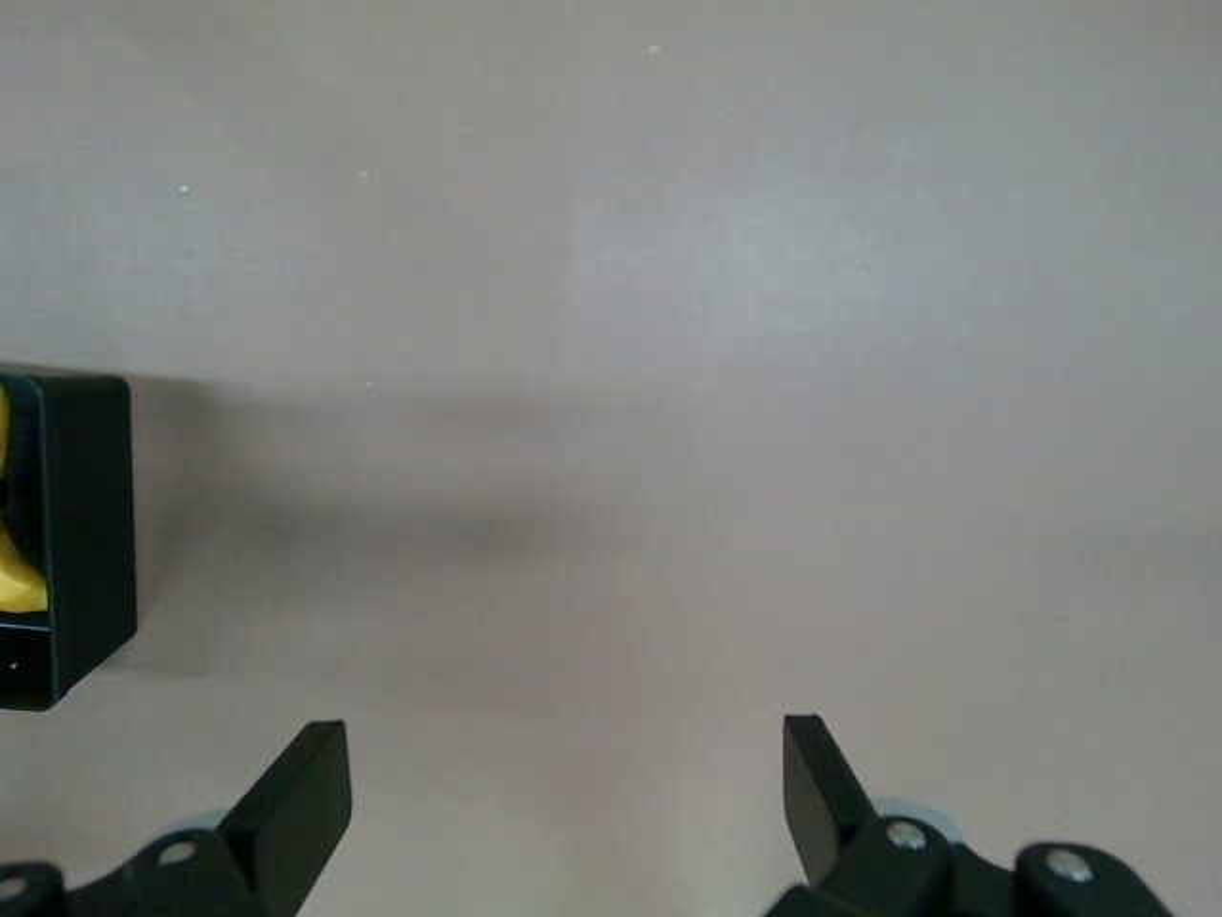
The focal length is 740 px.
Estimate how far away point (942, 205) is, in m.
0.540
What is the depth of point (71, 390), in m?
0.507
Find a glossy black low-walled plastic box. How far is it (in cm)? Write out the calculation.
Position in the image: (69, 524)
Opposite edges: (68, 375), (68, 690)
Size in pixels = 690 - 375 = 315 px
Actual size ≈ 22.8 cm
Depth = focal length · actual size / size in pixels = 740 · 22.8 / 315 = 53.6 cm
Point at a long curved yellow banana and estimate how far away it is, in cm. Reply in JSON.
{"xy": [23, 587], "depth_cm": 52.6}
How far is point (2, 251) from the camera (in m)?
0.564
